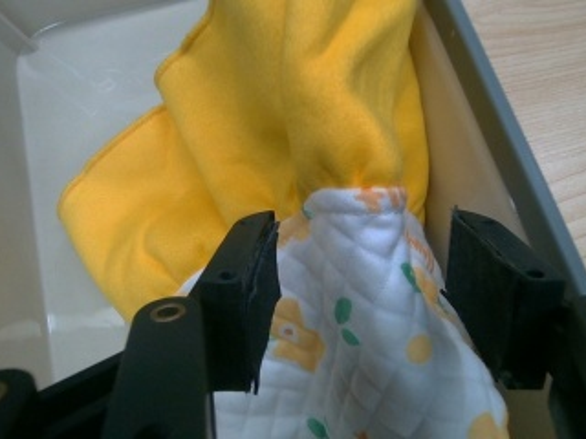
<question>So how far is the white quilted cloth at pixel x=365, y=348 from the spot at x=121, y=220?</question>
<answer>12 cm</answer>
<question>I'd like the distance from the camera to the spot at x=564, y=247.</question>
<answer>10 cm</answer>
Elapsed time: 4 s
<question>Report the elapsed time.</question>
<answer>4 s</answer>
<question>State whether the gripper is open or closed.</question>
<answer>The gripper is open.</answer>
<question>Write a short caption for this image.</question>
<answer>Gripper over fabric in a bin</answer>
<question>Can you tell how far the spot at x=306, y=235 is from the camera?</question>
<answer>10 cm</answer>
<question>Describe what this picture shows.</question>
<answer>A robot gripper's black fingers are on either side of a white quilted cloth with a floral print, which lies with a yellow cloth in a light-coloured bin on a wood-grain surface.</answer>
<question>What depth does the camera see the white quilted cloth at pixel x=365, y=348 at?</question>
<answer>8 cm</answer>
